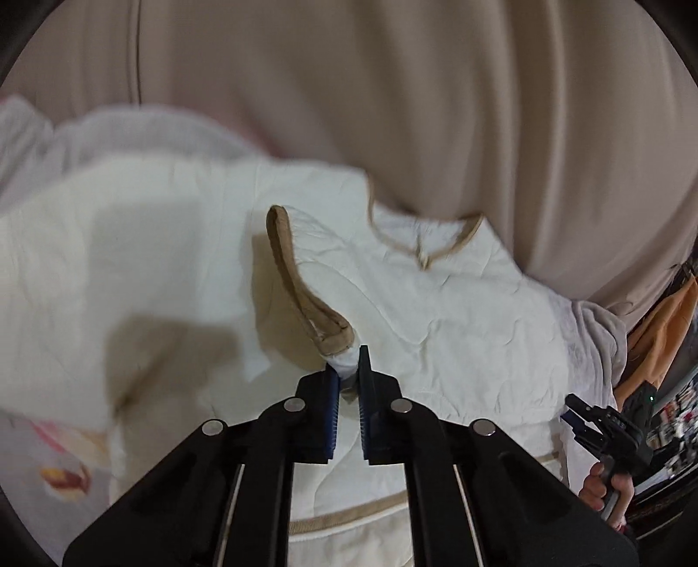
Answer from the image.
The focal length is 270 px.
(1) Along the viewing direction, how far away is the surface at (137, 227)?
Solution: about 15.8 centimeters
(2) Which is more close to camera, the cream quilted jacket at (458, 323) or the surface at (210, 333)?
Solution: the surface at (210, 333)
(3) Which is farther away in this picture, the beige curtain at (436, 100) or the surface at (302, 474)?
Solution: the beige curtain at (436, 100)
(4) What is the distance between the beige curtain at (436, 100) and the cream quilted jacket at (458, 323), measured point to point?
Solution: about 23.1 centimeters
(5) Not the pixel distance, the real one: how far is the surface at (460, 459) from the surface at (137, 227)?
Solution: about 23.9 centimeters
(6) which one is more distant the surface at (460, 459) or the surface at (347, 221)
Solution: the surface at (347, 221)
(7) Camera-to-surface at (530, 189) range?
Solution: about 28.2 centimeters
